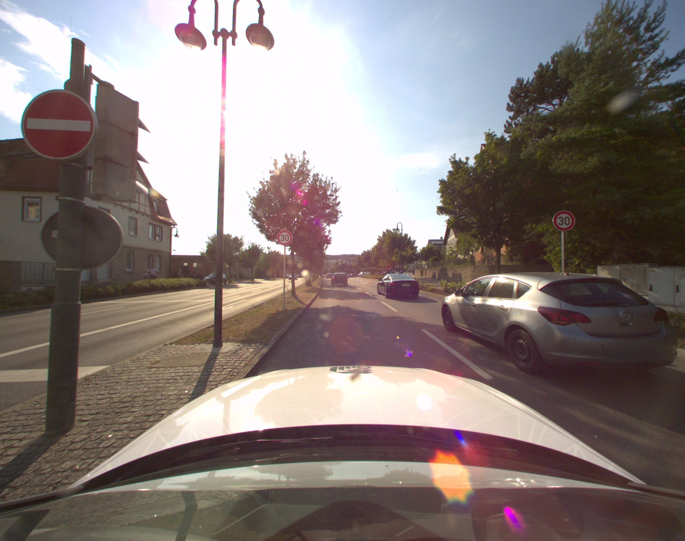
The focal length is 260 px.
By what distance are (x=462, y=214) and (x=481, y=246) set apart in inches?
68.5

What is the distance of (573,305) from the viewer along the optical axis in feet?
10.5

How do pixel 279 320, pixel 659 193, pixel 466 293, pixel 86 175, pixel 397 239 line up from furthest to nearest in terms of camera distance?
pixel 397 239 → pixel 659 193 → pixel 279 320 → pixel 466 293 → pixel 86 175

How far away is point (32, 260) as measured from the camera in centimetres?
1633

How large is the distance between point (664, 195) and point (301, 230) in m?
13.5

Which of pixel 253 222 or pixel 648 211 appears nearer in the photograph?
pixel 648 211

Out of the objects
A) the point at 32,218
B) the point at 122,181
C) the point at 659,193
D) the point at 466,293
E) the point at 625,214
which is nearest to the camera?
the point at 122,181

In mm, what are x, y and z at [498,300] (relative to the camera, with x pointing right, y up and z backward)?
(2700, -553, -4572)

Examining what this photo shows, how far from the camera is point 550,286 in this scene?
3.59 m

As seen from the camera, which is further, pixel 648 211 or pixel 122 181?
pixel 648 211

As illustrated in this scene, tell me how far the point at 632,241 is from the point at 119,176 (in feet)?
45.0

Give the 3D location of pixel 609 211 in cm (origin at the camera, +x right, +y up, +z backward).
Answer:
(990, 215, -970)

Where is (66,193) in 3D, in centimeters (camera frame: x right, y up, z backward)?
(-253, 67, -231)

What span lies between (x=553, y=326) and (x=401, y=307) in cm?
752

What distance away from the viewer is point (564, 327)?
312 centimetres

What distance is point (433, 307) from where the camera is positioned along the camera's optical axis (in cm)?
1056

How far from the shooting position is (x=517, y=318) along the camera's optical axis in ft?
12.8

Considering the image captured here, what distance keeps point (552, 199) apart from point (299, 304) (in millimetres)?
10623

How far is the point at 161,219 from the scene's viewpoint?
83.3ft

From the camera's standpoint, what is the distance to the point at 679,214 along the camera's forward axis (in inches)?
280

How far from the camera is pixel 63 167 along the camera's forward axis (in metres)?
2.28

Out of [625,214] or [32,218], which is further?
[32,218]

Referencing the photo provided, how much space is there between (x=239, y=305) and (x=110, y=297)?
33.8 ft
